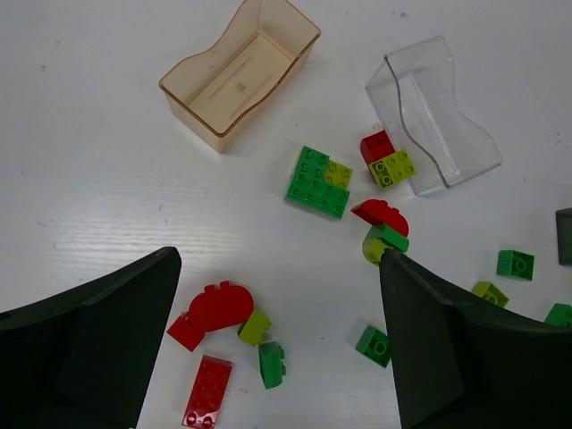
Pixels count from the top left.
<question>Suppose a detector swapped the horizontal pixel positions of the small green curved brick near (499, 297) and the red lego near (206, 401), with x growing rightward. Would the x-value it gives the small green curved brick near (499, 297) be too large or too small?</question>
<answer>too small</answer>
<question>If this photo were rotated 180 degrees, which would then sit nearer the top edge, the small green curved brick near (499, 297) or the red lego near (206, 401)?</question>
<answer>the red lego</answer>
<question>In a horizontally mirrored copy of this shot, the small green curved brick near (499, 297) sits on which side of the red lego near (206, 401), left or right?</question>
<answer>left</answer>
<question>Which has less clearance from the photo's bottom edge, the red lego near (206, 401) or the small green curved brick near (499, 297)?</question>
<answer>the red lego</answer>
